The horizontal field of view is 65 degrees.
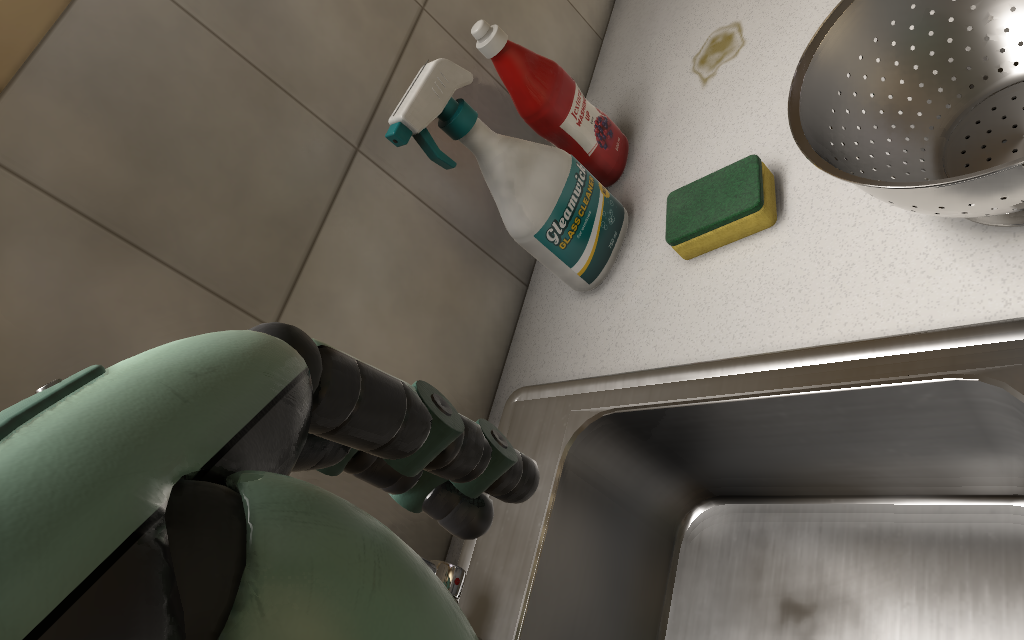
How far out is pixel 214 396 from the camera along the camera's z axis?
8.9cm

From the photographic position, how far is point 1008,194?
1.499 feet

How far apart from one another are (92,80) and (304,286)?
224mm

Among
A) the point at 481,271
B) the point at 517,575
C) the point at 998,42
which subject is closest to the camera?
the point at 998,42

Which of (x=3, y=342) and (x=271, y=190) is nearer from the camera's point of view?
(x=3, y=342)

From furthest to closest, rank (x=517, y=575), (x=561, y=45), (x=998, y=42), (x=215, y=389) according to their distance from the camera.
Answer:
(x=561, y=45) > (x=517, y=575) > (x=998, y=42) > (x=215, y=389)

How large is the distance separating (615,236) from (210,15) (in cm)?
42.1

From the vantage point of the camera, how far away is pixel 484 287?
2.801 feet

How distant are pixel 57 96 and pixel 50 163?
0.169 ft

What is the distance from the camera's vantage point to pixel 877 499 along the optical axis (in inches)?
26.92

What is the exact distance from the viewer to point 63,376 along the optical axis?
554 millimetres

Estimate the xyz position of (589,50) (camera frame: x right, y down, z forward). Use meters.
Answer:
(0.102, -0.356, 1.059)

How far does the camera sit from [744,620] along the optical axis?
71.1cm

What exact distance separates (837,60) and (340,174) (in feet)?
1.417

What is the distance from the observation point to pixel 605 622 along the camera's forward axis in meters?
0.717

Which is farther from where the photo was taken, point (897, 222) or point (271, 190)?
point (271, 190)

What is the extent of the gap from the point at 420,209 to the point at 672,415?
1.065 feet

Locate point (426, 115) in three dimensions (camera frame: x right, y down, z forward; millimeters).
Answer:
(-73, -175, 686)

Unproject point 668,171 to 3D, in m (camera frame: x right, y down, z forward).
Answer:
(0.163, -0.155, 0.836)

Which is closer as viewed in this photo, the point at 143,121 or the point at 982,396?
the point at 982,396

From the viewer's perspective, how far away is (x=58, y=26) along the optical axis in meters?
0.588

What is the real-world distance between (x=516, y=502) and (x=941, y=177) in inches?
20.69

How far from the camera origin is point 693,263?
29.08 inches
